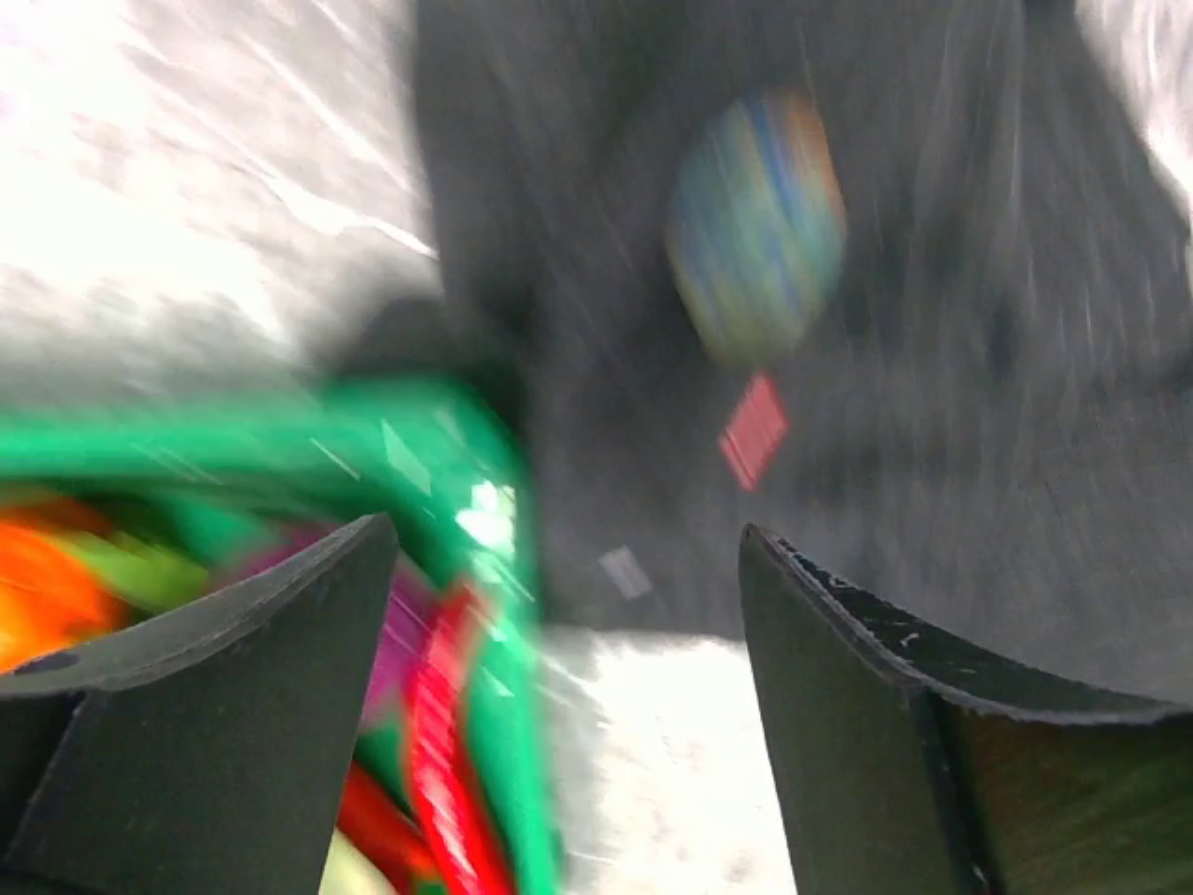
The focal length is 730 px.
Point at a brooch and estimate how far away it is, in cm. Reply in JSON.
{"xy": [754, 429], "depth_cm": 26.4}
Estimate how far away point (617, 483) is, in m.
0.272
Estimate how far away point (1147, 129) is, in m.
0.236
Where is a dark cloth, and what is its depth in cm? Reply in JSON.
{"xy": [970, 373], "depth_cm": 25.7}
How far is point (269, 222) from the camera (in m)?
0.252
